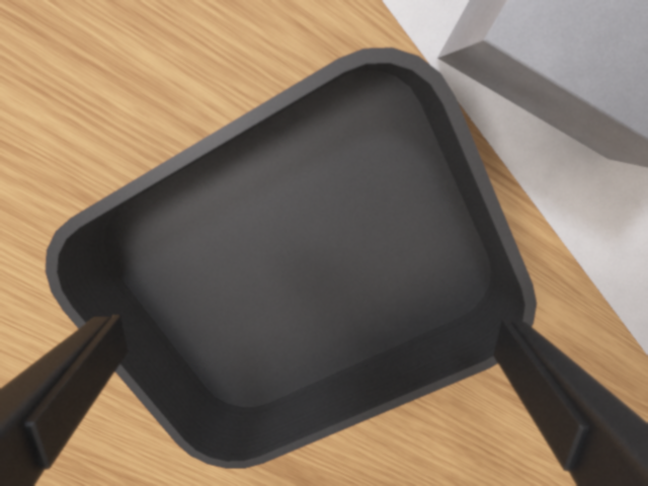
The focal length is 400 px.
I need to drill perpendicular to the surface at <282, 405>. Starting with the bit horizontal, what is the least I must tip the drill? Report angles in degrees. 0°
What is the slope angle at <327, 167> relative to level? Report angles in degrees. 0°
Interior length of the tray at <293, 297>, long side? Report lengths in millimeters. 172 millimeters
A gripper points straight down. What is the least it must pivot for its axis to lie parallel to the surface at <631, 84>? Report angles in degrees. 90°
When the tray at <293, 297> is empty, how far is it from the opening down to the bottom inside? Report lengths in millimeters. 38 millimeters
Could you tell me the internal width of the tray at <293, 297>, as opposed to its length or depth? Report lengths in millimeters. 136 millimeters
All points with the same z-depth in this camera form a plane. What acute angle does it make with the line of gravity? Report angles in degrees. 71°
